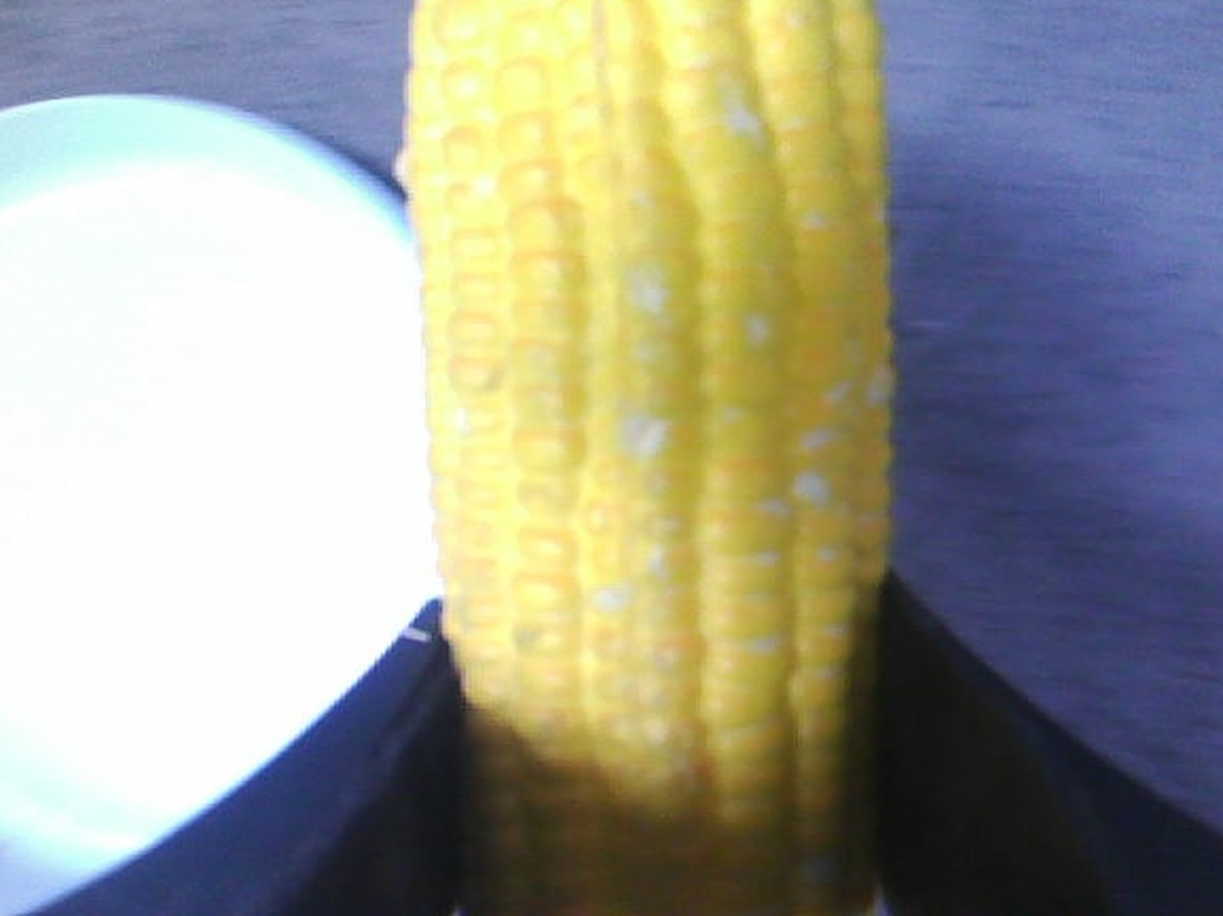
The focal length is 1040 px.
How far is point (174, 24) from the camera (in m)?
0.259
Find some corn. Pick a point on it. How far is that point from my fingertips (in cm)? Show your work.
Where the fingertips would meet: at (675, 669), depth ~ 11.7 cm
Corn: at (652, 388), depth ~ 8.4 cm
Ahead = object depth - fingertip depth = 8.4 - 11.7 = -3.3 cm
Right of the fingertips ~ -0.3 cm
Down from the fingertips ~ -3.2 cm
Total distance = sqrt(ahead**2 + right**2 + down**2) = sqrt((-3.3)**2 + (-0.3)**2 + (-3.2)**2) = 4.6 cm
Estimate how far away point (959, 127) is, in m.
0.244
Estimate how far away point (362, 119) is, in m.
0.252
